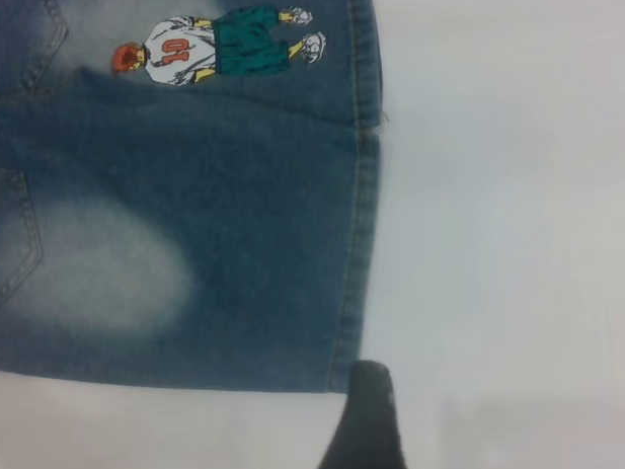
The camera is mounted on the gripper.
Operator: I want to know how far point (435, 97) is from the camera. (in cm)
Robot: Around 46.1 cm.
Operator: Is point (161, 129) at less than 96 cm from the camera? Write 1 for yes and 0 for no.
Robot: 1
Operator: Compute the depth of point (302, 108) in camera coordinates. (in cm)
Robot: The depth is 46.4 cm.
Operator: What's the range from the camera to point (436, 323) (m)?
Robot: That's 0.415 m.
